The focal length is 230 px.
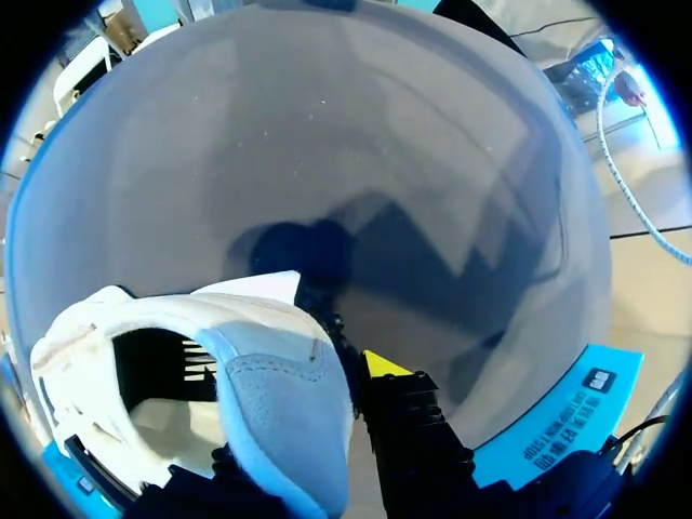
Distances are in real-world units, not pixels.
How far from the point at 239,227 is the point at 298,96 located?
0.375ft

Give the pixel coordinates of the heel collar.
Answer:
(287, 396)

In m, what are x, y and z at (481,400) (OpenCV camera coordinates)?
(0.131, 0.129, 0.160)

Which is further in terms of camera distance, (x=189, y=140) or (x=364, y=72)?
(x=364, y=72)

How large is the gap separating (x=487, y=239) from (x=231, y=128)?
8.72 inches

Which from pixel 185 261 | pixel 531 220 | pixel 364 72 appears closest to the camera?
pixel 185 261

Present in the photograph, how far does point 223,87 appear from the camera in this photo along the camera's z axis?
13.3 cm

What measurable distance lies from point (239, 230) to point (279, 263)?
0.03 m

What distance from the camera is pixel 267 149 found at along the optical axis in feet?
0.46

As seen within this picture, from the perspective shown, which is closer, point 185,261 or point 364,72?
point 185,261

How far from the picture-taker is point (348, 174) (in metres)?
0.15

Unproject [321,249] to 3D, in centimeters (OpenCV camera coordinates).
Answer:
(-1.4, -1.0, 14.2)

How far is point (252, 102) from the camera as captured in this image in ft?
0.45

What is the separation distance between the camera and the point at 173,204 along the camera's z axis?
12.6 centimetres

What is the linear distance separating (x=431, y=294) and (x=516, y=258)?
0.10 meters

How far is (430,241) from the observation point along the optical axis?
15.4 centimetres

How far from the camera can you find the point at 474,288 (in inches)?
6.28

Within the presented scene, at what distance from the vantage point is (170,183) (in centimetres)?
12.6
